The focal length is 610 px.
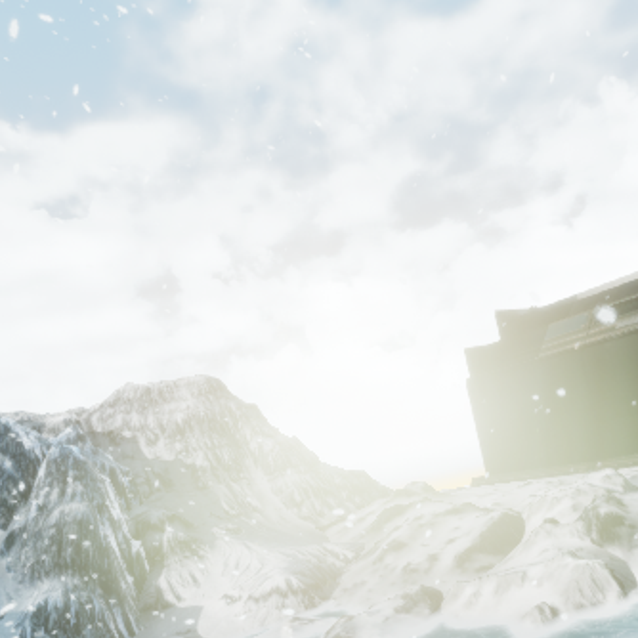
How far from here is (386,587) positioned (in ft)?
30.1

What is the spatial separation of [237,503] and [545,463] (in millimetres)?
7744

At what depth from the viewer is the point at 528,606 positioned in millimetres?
6890

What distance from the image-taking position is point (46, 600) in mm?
9787

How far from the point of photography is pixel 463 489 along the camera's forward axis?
610 inches

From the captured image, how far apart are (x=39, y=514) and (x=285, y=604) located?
557 cm

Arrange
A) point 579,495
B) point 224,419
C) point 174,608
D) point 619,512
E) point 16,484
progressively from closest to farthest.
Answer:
point 619,512 → point 579,495 → point 174,608 → point 16,484 → point 224,419

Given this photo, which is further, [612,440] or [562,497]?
[612,440]

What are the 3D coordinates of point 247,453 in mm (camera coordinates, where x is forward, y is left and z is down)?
(16430, 1904, 3772)

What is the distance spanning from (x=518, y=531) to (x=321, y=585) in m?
3.52

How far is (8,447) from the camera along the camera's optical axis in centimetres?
1413

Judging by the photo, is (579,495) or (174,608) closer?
(579,495)

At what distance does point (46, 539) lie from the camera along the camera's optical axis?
1134cm

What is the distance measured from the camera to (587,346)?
13.9 metres

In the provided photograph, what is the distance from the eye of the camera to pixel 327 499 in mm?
15252

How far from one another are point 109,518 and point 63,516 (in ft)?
2.79

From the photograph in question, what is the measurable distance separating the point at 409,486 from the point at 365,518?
5.01 ft

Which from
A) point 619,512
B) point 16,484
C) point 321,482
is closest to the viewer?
point 619,512

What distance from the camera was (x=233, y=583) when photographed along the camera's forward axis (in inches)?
425

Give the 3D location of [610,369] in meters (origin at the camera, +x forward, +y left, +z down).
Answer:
(13.39, -6.65, 1.23)

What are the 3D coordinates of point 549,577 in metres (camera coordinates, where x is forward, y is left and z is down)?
(7.08, -2.87, 3.26)

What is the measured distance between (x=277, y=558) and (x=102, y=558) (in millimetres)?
3188

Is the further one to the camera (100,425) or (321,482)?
(100,425)
